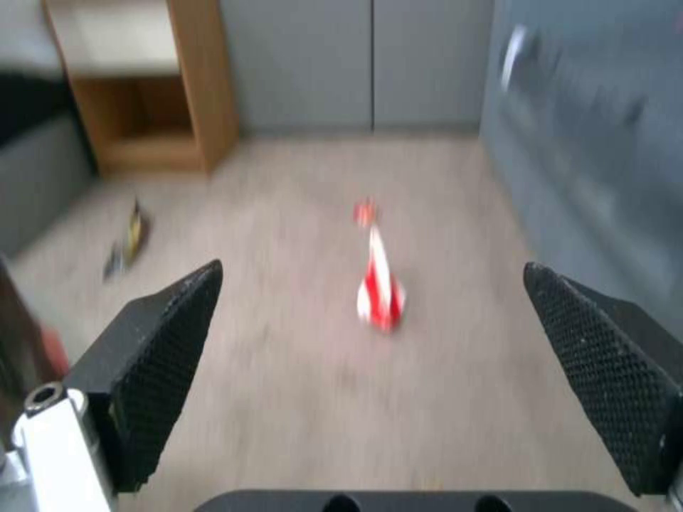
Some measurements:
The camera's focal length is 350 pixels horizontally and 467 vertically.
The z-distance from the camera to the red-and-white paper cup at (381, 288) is 68.5 cm.
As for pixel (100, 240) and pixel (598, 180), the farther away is pixel (100, 240).
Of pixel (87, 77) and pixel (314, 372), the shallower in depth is pixel (314, 372).
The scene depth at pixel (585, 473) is 46.1 cm.
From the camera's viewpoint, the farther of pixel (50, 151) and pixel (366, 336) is pixel (50, 151).
